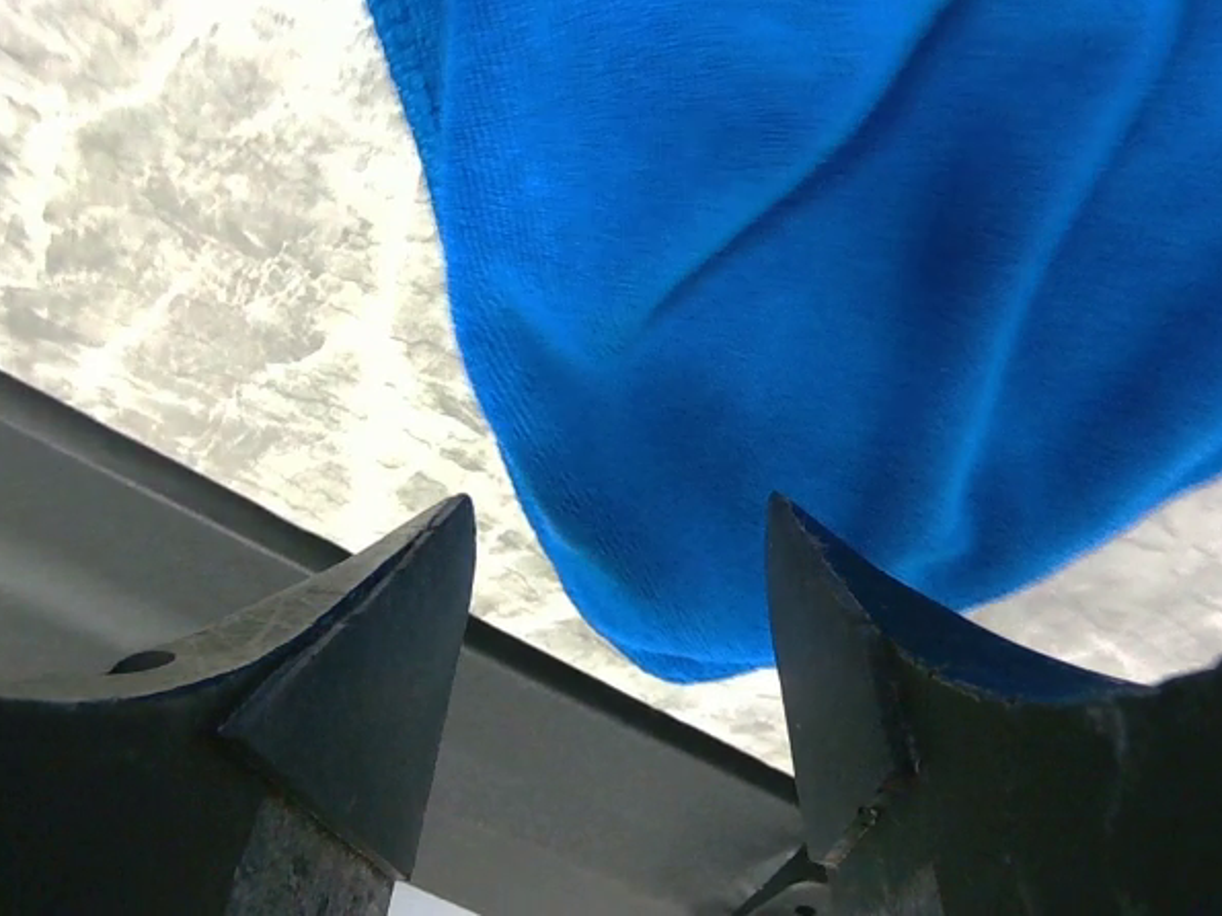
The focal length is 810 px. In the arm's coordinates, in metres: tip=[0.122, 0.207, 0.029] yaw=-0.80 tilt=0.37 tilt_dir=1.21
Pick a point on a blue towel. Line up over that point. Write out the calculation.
Blue towel: at (886, 226)
Going straight down, the gripper lands at: (634, 460)
Error right in the image ≈ 0.042 m
Error up in the image ≈ 0.051 m
Image right, in the arm's axes = (cos(yaw), sin(yaw)) = (cos(-0.80), sin(-0.80)) = (0.697, -0.717)
Image up, in the arm's axes = (-sin(yaw), cos(yaw)) = (0.717, 0.697)
Move = error right × image right + error up × image up = 0.042 × (0.697, -0.717) + 0.051 × (0.717, 0.697) = (0.066, 0.005) m
Target = tip + move = (0.122, 0.207) + (0.066, 0.005) = (0.188, 0.212) m
Length of the move = √(0.066² + 0.005²) = 0.066 m
Lined up already (within 0.02 m)? 0.066 ≥ 0.02, so no
